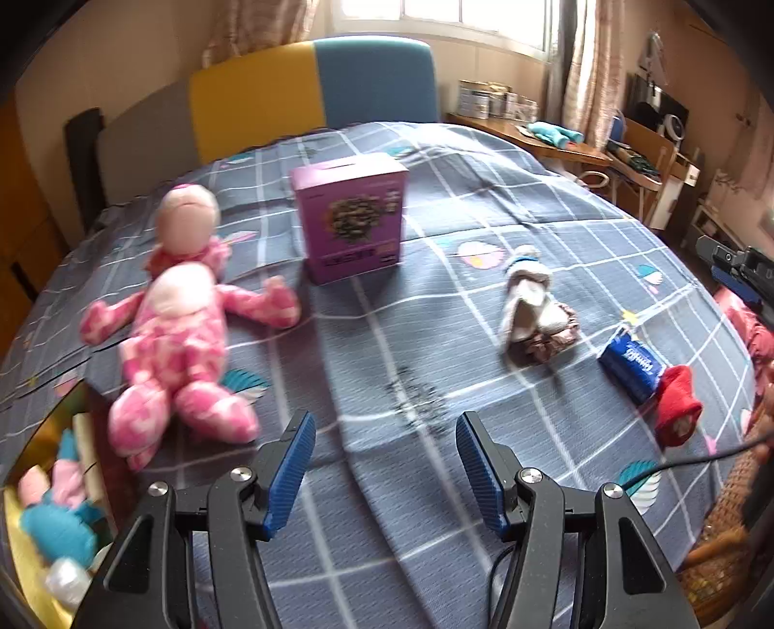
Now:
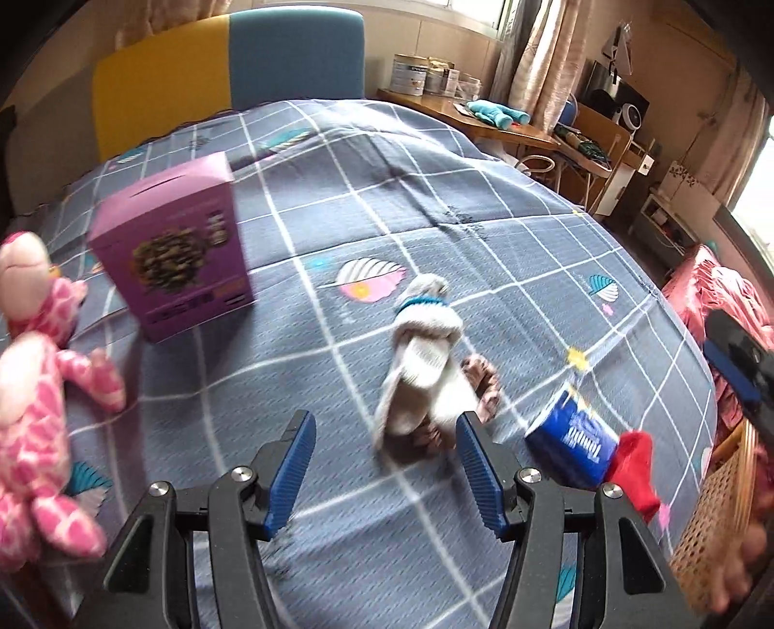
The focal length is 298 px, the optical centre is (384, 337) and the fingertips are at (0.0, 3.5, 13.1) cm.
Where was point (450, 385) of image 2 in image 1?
[548, 310]
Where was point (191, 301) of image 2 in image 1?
[359, 253]
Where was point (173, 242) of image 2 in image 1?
[362, 204]
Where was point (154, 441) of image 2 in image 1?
[330, 343]
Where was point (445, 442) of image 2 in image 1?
[547, 350]
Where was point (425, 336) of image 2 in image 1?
[530, 279]
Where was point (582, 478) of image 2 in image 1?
[640, 386]
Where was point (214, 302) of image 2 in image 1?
[373, 257]
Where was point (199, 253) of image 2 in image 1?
[377, 216]
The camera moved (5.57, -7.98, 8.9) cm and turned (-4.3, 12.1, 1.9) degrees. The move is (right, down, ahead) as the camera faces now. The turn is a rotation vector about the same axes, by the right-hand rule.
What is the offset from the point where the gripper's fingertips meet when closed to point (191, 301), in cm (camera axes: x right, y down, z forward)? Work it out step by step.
Match in image 1: (359, 253)
Lens distortion: too large to triangulate
Estimated depth ≈ 18.9 cm
Right of the camera ≈ -14.5 cm
Down from the camera ≈ -2.7 cm
From the fingertips = (right, down, depth) − fingertips = (-14.5, -2.7, 18.9) − (0.0, 3.5, 13.1) = (-14.5, -6.2, 5.8) cm
Would the fingertips close on that exact spot? no
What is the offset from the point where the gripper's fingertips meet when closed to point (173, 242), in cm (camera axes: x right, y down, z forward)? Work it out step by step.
Match in image 1: (362, 204)
Lens distortion: too large to triangulate
Estimated depth ≈ 14.5 cm
Right of the camera ≈ -13.2 cm
Down from the camera ≈ -6.0 cm
From the fingertips = (right, down, depth) − fingertips = (-13.2, -6.0, 14.5) − (0.0, 3.5, 13.1) = (-13.2, -9.5, 1.4) cm
Would the fingertips close on that exact spot? no
